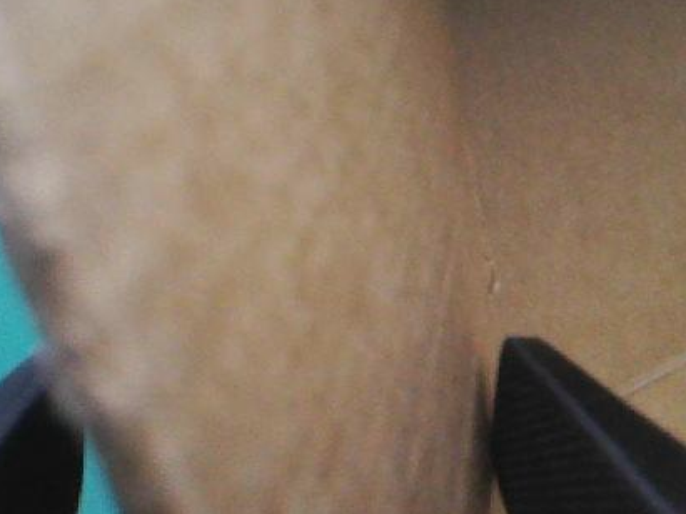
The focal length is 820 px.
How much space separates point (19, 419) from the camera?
0.308 feet

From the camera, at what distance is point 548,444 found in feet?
0.34

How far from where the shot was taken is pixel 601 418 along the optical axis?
0.316 feet

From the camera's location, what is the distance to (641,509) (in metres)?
0.08

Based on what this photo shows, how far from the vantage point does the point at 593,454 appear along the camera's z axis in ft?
0.30

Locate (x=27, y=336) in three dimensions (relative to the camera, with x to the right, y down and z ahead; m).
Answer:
(-0.206, 0.052, 0.534)

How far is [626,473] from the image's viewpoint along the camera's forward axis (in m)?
0.09

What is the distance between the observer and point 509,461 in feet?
0.38

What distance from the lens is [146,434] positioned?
2.45 inches

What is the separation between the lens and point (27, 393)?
0.325ft

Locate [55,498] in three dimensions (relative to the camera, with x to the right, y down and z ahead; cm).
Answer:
(-3.7, 3.1, 10.8)
